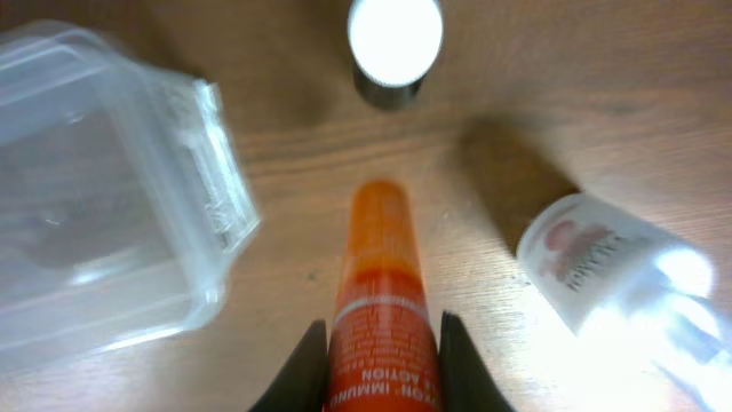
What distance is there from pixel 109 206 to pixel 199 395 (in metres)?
0.17

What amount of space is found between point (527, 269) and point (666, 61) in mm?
145

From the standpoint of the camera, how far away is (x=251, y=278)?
0.27 metres

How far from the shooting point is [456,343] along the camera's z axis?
0.250 ft

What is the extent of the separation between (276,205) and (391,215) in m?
0.13

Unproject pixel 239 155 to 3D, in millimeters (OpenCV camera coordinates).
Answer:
(-82, -33, 247)

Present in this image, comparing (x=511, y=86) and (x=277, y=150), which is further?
(x=277, y=150)

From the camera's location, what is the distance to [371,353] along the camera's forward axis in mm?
77

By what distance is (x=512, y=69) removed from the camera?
0.22 m

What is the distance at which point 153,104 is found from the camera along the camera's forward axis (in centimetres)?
24.2

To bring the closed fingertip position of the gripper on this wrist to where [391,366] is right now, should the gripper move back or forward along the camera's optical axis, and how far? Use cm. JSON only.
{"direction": "back", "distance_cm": 2.1}

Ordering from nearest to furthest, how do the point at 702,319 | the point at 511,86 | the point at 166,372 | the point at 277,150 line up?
the point at 702,319, the point at 511,86, the point at 277,150, the point at 166,372

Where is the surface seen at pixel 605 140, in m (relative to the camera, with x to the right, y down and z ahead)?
(0.151, -0.040, 0.228)

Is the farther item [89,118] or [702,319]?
[89,118]

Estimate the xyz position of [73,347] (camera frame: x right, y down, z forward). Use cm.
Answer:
(-23.7, 11.7, 30.2)

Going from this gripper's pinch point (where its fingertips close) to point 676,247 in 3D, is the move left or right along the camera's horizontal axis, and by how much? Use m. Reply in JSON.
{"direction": "right", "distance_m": 0.131}

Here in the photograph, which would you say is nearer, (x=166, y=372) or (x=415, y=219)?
(x=415, y=219)

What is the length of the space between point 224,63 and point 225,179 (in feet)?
0.24

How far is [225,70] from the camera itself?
0.23 metres

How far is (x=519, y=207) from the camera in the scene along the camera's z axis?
244mm

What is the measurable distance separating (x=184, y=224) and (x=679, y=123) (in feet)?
1.07

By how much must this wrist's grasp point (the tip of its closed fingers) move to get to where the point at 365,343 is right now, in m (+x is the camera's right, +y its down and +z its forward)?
(0.001, -0.005, -0.015)

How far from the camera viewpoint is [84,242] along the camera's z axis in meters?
0.27

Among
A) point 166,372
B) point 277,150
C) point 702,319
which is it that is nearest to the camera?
point 702,319

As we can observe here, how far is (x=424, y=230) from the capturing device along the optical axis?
0.828 feet

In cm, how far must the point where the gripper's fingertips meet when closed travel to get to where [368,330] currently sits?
1.3

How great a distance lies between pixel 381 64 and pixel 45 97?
0.25 m
